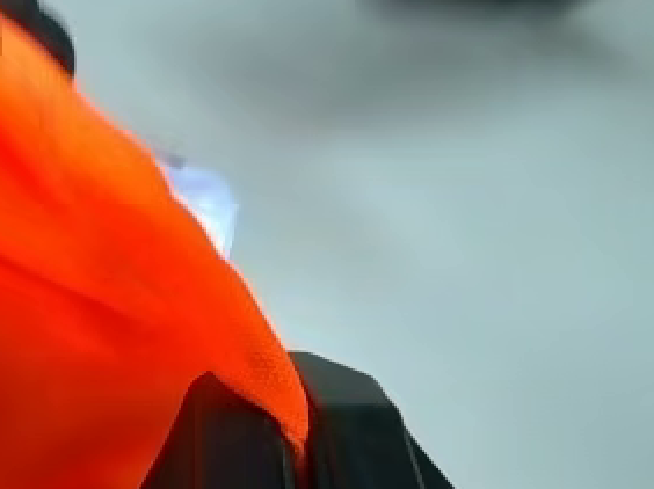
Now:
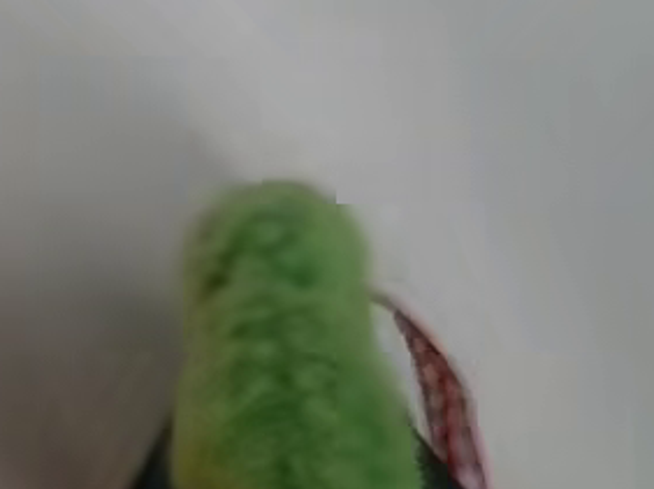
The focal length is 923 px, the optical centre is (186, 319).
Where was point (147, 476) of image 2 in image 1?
on the gripper
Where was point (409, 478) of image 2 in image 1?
on the gripper
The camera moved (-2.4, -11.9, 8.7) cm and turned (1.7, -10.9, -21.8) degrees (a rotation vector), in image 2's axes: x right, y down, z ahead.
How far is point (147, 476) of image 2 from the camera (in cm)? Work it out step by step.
Same point in image 1: it moves with the camera, so can't triangulate
Depth by eye: about 6.9 cm
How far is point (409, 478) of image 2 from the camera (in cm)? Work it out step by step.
Same point in image 1: it moves with the camera, so can't triangulate
Depth by eye: about 6.3 cm
